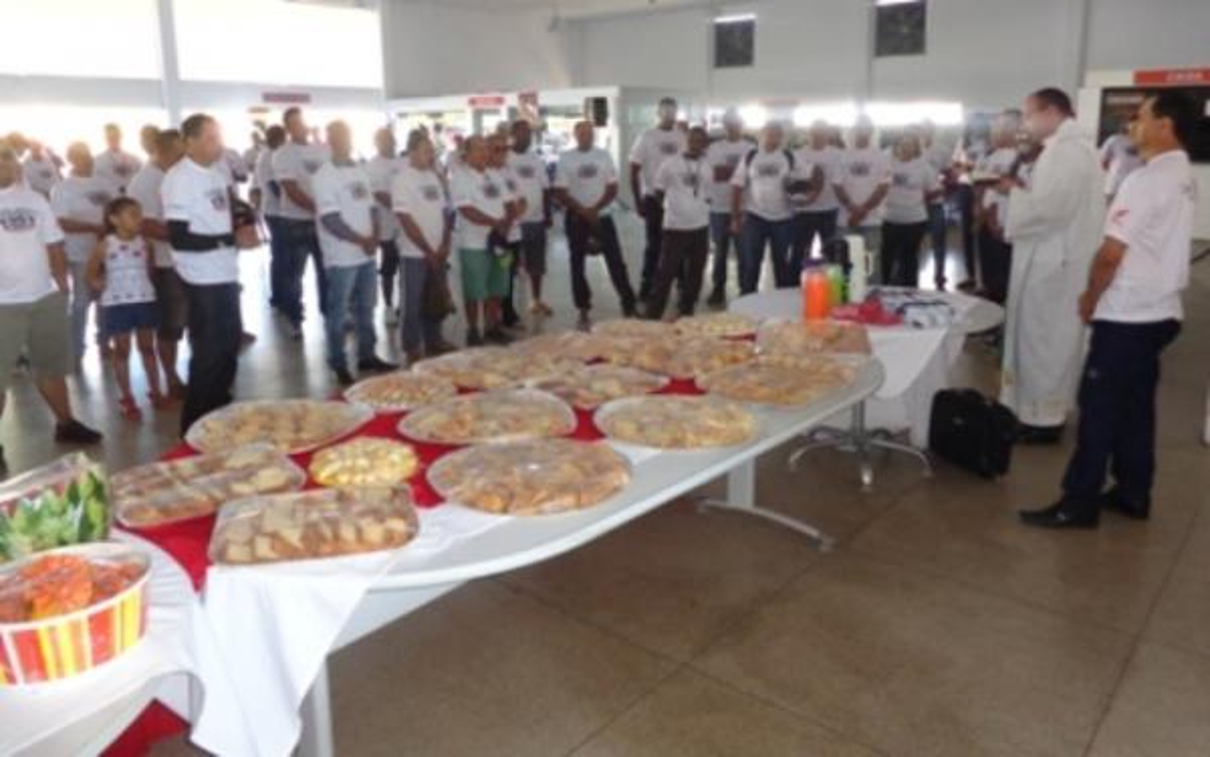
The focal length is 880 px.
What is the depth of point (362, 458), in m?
1.929
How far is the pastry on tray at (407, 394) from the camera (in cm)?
251.2
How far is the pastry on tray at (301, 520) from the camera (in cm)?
161.6
